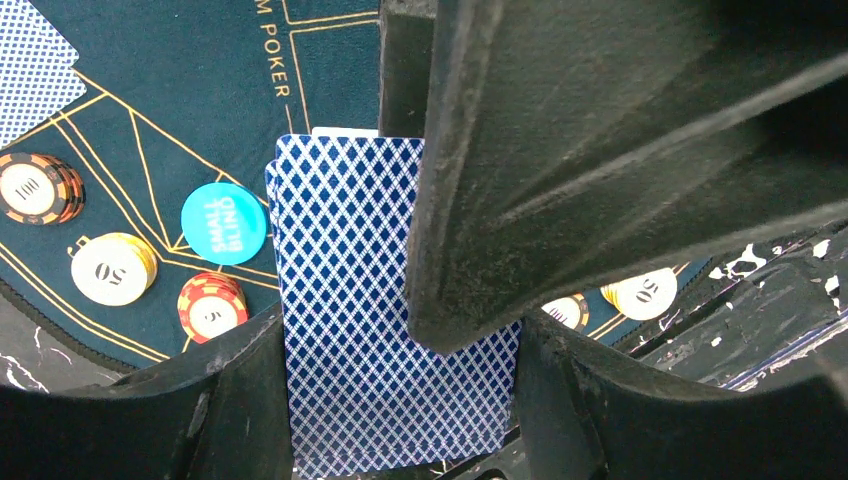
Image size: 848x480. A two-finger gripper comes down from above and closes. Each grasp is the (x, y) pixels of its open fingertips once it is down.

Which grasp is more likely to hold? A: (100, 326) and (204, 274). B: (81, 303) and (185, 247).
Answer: B

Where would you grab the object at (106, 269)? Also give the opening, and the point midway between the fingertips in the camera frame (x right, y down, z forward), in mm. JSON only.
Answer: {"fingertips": [[87, 221], [158, 304]], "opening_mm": 63, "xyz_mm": [-178, 13, 260]}

